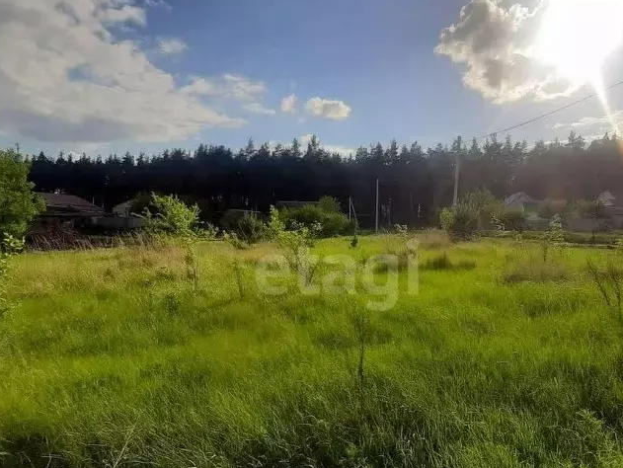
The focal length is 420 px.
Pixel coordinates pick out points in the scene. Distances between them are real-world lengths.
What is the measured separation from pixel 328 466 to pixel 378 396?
781 millimetres

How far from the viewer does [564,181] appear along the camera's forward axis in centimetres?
7148

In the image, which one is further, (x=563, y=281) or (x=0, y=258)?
(x=563, y=281)

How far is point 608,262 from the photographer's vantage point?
8147 mm

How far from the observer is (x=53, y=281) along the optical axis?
28.3 feet

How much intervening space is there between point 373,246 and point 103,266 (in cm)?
978

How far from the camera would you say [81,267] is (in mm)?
10274

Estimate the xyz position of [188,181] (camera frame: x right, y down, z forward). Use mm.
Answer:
(-18767, -7715, 67064)

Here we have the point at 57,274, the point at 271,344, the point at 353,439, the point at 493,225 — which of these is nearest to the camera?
the point at 353,439

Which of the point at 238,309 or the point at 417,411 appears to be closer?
the point at 417,411

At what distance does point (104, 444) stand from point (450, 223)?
2318cm

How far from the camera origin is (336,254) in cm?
1280

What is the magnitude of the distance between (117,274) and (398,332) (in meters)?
6.78

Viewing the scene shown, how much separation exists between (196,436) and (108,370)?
1562mm

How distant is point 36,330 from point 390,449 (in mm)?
5059

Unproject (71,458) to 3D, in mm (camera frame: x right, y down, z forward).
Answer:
(-1835, 1741, 3181)

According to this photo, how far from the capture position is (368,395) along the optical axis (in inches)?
143

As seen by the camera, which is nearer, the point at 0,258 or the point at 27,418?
the point at 27,418

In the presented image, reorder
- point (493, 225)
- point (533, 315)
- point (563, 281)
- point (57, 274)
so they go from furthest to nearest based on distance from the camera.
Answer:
point (493, 225) > point (57, 274) > point (563, 281) > point (533, 315)

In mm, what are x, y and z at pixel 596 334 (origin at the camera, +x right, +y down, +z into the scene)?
(3482, 1229, 4760)

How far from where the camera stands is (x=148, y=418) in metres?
3.42

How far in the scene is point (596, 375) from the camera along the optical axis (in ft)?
12.5

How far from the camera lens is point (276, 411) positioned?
3.47 metres
